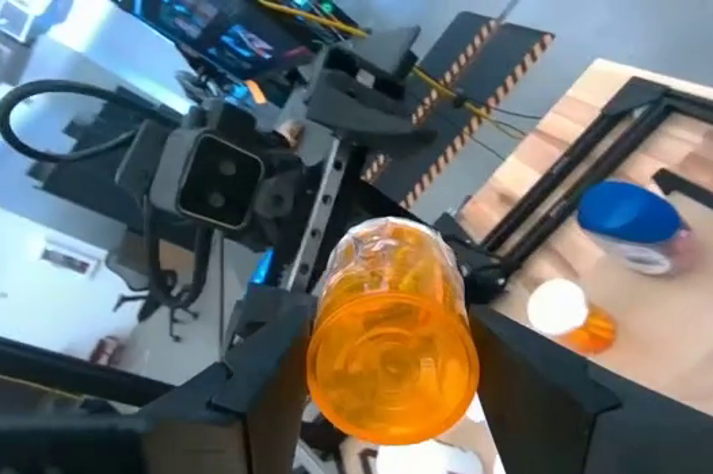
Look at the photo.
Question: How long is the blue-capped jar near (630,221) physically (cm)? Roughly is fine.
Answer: 9cm

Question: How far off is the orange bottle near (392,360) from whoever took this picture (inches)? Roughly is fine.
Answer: 4in

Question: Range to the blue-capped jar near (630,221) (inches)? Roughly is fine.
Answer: 12in

